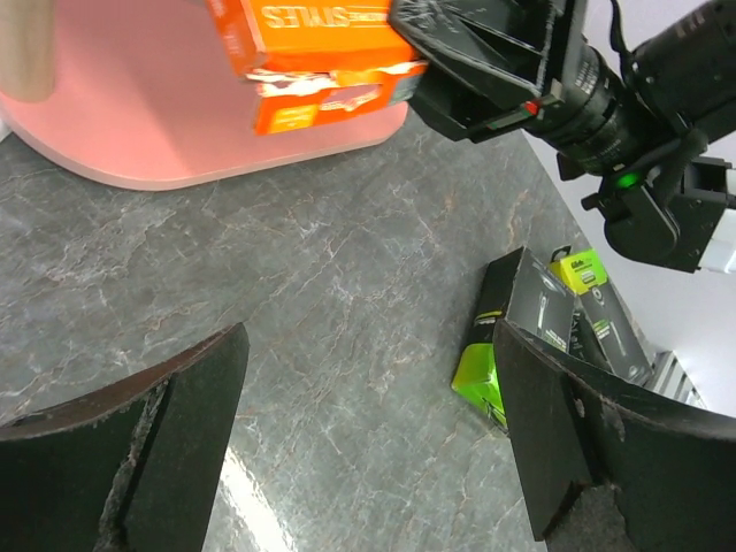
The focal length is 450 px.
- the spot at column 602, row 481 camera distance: 0.078 metres.
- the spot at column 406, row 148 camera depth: 0.541 metres.
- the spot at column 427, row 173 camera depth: 0.547 metres.
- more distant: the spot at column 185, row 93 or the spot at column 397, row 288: The spot at column 397, row 288.
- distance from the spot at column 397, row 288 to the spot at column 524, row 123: 0.237 metres.
